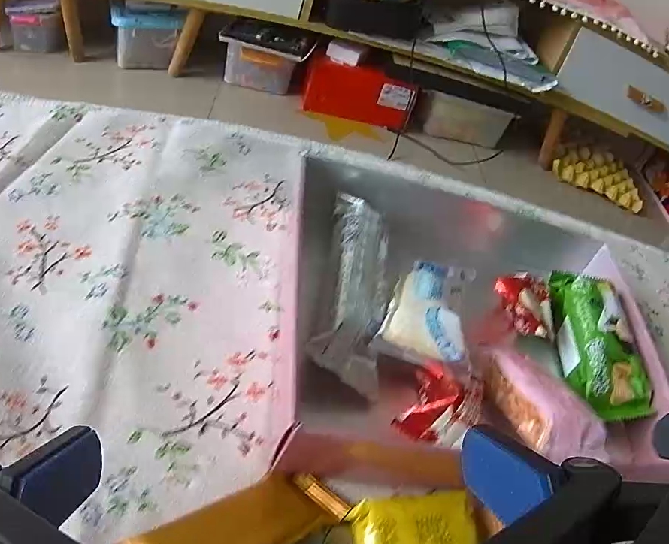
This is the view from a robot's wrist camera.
**Question:** Between the red box located at (356, 89) and the yellow pack located at (410, 528), which is further from where the shot was taken?
**Answer:** red box

**Question:** Tell me the distance from the camera to the floral rug located at (22, 278). (in cm) Leave out the unit.
**Answer:** 27.6

**Question:** Looking at this photo, is the gold bar located at (218, 528) or pixel (93, 219) farther from where the picture was taken?
**Answer:** pixel (93, 219)

**Question:** Which object has the greater depth, pixel (667, 216) or pixel (558, 347)?
**Answer:** pixel (667, 216)

**Question:** Pixel (578, 177) from pixel (470, 158), distance (cm)? Leave out the unit.
**Answer:** 31.2

**Question:** In the actual world, the yellow pack located at (410, 528) is how far from the red box located at (356, 89) (cm)? Leave out the unit.
**Answer:** 100.8

**Question:** Looking at this photo, what's the depth of pixel (234, 81) (cm)? Leave out the unit.
**Answer:** 113.3

